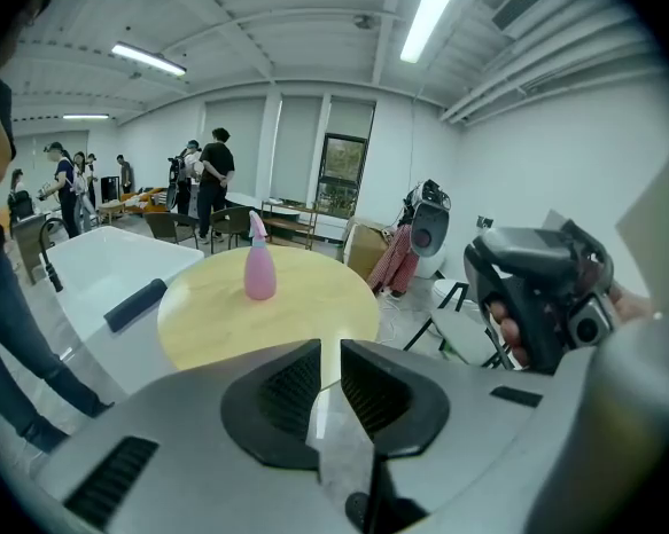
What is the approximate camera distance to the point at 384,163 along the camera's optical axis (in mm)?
2358

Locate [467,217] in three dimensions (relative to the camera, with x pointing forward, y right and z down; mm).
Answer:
(1920, 1759, -635)

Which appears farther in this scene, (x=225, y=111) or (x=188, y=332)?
(x=225, y=111)

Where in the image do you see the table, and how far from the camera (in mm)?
(267, 323), 337 mm

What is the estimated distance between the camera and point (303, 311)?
15.54 inches

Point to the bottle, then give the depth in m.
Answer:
(261, 268), 0.362 m

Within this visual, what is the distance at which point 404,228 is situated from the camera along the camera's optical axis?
150.0 centimetres

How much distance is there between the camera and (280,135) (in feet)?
7.825

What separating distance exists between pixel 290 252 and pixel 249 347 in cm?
43.4

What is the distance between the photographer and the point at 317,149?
2397mm

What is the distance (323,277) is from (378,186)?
2.475 meters

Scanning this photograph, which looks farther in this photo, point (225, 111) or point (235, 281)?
point (225, 111)

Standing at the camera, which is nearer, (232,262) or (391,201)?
(232,262)

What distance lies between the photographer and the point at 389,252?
5.384 feet

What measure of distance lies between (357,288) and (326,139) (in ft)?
9.487

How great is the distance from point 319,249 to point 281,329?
2.289 meters

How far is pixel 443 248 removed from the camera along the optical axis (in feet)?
6.910

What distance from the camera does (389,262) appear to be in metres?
1.677

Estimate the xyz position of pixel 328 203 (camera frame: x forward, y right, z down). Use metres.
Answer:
(2.894, -0.095, -1.112)
